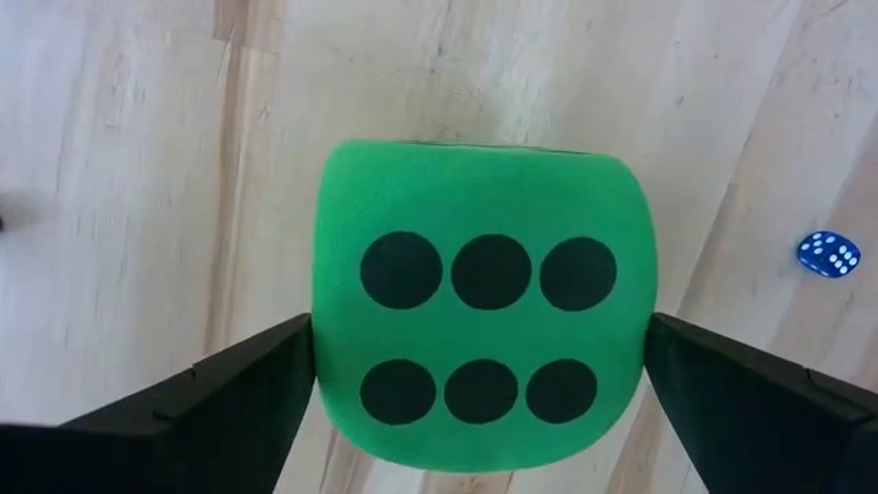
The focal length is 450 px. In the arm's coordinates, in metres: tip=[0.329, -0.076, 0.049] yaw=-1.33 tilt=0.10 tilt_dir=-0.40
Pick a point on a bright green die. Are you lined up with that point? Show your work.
Bright green die: pixel (479, 316)
Going straight down, the gripper lands at: (484, 328)
Error right in the image ~ -0.004 m
Error up in the image ~ 0.009 m
Image right, in the arm's axes = (cos(yaw), sin(yaw)) = (cos(-1.33), sin(-1.33)) = (0.238, -0.971)
Image up, in the arm's axes = (-sin(yaw), cos(yaw)) = (0.971, 0.238)
Move = error right * image right + error up * image up = -0.004 * (0.238, -0.971) + 0.009 * (0.971, 0.238) = (0.008, 0.006) m
New position = tip + move = (0.329, -0.076) + (0.008, 0.006) = (0.337, -0.070) m
Distance to move = sqrt(0.008**2 + 0.006**2) = 0.010 m
Lined up (within 0.02 m)? 0.010 < 0.02, so yes
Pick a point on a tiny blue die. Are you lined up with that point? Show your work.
Tiny blue die: pixel (827, 253)
Going straight down, the gripper lands at: (484, 328)
Error right in the image ~ 0.144 m
Error up in the image ~ 0.001 m
Image right, in the arm's axes = (cos(yaw), sin(yaw)) = (cos(-1.33), sin(-1.33)) = (0.238, -0.971)
Image up, in the arm's axes = (-sin(yaw), cos(yaw)) = (0.971, 0.238)
Move = error right * image right + error up * image up = 0.144 * (0.238, -0.971) + 0.001 * (0.971, 0.238) = (0.035, -0.140) m
New position = tip + move = (0.329, -0.076) + (0.035, -0.140) = (0.364, -0.216) m
Distance to move = sqrt(0.035**2 + (-0.140)**2) = 0.144 m
Lined up (within 0.02 m)? 0.144 >= 0.02, so no
